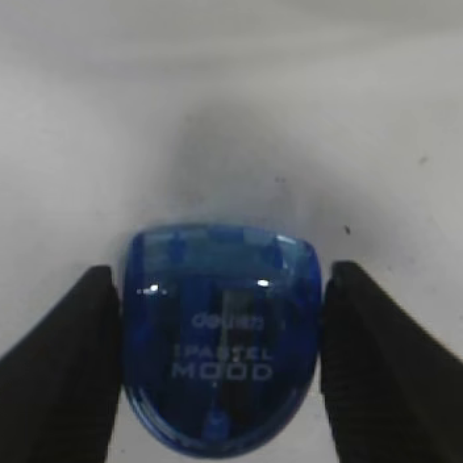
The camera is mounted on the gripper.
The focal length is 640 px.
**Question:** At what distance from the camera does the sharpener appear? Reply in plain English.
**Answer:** About 111 millimeters.

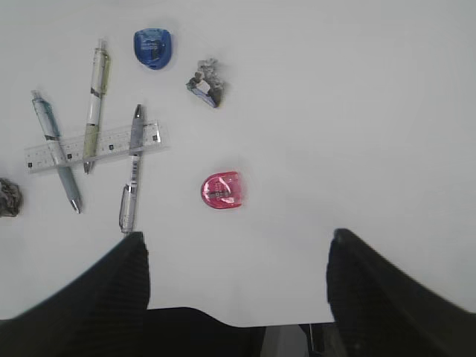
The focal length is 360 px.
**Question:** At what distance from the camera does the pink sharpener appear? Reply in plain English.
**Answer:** About 366 millimeters.

